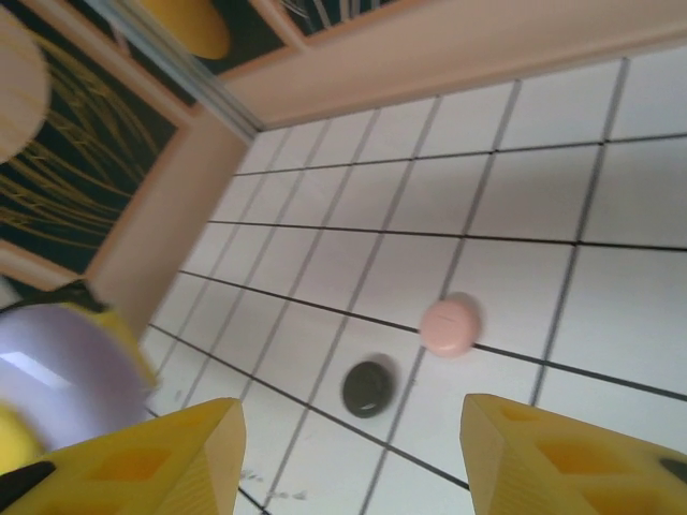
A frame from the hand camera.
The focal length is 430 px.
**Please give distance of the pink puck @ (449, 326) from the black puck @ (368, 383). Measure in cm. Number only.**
8.6

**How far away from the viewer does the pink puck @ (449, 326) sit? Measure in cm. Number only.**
34.5

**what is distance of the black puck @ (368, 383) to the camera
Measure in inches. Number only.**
14.5

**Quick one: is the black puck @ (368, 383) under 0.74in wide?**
no

